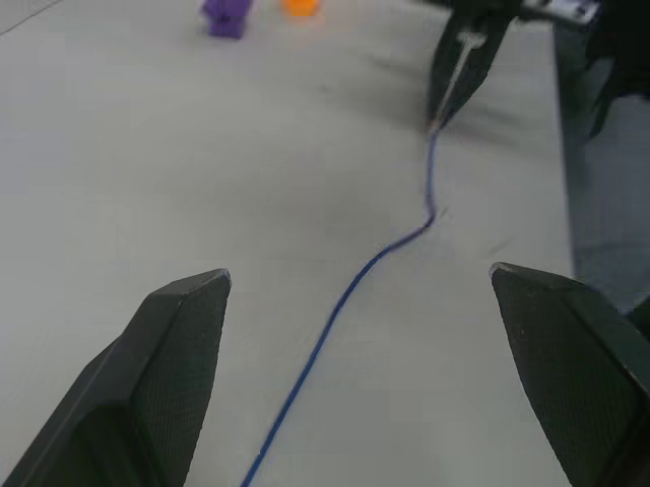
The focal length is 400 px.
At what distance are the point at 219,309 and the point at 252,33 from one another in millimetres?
284

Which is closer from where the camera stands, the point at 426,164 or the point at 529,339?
the point at 529,339

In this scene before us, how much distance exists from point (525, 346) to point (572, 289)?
0.015m

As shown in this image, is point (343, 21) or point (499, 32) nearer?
point (499, 32)

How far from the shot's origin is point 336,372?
0.158 metres

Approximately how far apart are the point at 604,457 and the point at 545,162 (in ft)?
0.762

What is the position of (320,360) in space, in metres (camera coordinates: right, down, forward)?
(-0.002, 0.048, 0.161)

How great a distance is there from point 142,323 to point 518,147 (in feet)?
0.850

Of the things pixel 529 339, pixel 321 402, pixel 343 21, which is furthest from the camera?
pixel 343 21

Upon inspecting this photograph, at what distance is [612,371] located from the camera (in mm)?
60

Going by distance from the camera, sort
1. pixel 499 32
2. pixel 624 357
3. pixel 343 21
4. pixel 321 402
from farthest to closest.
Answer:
pixel 343 21 → pixel 499 32 → pixel 321 402 → pixel 624 357

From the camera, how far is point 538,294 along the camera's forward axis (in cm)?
8.1

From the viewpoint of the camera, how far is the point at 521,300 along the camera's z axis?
87mm

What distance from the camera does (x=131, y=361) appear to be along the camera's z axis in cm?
6.0

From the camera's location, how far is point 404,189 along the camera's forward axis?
0.746ft

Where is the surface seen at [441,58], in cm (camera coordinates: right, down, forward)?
(7.1, -11.2, 24.5)

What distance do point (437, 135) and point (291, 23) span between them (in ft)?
0.538

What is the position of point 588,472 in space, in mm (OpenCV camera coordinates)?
(43, 38, 64)

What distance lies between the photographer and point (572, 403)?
6.7cm

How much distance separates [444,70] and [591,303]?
20.8cm

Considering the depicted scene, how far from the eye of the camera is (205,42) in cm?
30.1

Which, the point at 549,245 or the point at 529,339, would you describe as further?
the point at 549,245

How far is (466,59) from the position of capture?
23.9cm
